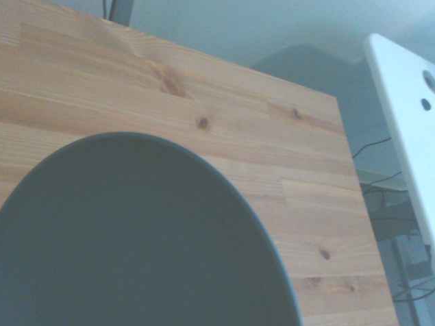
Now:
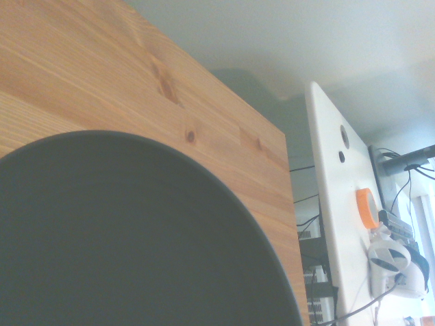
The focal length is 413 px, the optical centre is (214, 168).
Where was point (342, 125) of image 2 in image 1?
[425, 70]
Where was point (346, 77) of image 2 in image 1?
[419, 17]
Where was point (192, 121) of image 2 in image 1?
[204, 108]
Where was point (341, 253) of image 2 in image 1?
[430, 208]
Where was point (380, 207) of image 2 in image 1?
out of view
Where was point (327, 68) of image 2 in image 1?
[393, 15]
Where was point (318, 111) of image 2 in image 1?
[381, 63]
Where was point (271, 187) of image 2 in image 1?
[318, 153]
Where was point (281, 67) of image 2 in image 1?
[340, 29]
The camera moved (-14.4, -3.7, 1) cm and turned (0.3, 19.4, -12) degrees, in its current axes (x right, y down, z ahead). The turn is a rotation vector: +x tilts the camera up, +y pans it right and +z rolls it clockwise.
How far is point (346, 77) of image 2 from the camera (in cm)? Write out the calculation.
Match in image 1: (419, 17)
Lens distortion: small
With the camera's turn undone = (419, 17) rotated by (-0.3, -19.4, 12) degrees = (288, 63)
Shift in x = 288 - 346 = -58 px
Pixels from centre = 288 - 214 = 74 px
Depth = (focal length * move right - pixels from centre * move ahead) / shift = (413 * (-14.4) - 74 * 1) / (-58) = (-5947.2 - 74) / (-58) = -6021.2 / (-58) = 103.8 cm
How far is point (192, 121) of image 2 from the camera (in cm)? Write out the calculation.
Match in image 1: (204, 108)
Lens distortion: small
With the camera's turn undone = (204, 108) rotated by (-0.3, -19.4, 12) degrees = (72, 90)
Shift in x = 72 - 192 = -120 px
Pixels from centre = 72 - 214 = -142 px
Depth = (focal length * move right - pixels from centre * move ahead) / shift = (413 * (-14.4) - (-142) * 1) / (-120) = (-5947.2 - (-142)) / (-120) = -5805.2 / (-120) = 48.4 cm
